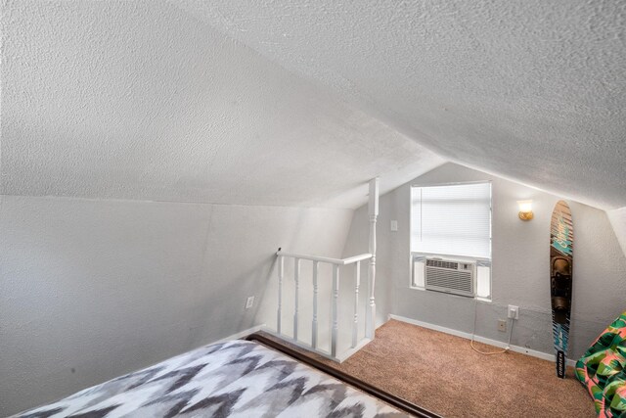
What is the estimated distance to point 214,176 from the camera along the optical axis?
77.0 inches

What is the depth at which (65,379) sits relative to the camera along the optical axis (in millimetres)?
1884

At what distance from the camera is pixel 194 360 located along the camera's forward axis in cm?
147

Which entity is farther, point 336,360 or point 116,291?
point 336,360

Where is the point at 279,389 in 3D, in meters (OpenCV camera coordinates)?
(-0.14, 0.77, 1.25)

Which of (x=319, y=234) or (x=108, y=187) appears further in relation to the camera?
(x=319, y=234)

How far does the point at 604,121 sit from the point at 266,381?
1439mm

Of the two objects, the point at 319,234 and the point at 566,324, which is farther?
the point at 319,234

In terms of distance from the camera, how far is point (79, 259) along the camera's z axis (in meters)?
1.78

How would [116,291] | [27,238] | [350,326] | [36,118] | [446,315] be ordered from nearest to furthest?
[36,118] < [27,238] < [116,291] < [446,315] < [350,326]

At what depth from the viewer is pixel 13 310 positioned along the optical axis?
5.24ft

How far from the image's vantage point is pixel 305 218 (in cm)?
334

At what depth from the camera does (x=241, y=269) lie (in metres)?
2.83

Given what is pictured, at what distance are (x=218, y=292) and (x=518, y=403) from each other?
101 inches

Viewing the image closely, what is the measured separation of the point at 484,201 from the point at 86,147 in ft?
11.5

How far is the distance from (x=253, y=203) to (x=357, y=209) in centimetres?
209

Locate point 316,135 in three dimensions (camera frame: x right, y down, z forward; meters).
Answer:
(0.02, -0.49, 1.95)

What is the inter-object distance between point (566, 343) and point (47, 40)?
12.7ft

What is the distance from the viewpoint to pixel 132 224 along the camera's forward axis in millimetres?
1943

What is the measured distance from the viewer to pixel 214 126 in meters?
1.54

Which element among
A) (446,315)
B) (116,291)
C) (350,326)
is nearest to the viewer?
(116,291)

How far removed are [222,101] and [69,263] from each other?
1.37 m

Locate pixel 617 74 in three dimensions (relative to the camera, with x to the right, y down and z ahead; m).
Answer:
(0.48, -0.21, 0.46)
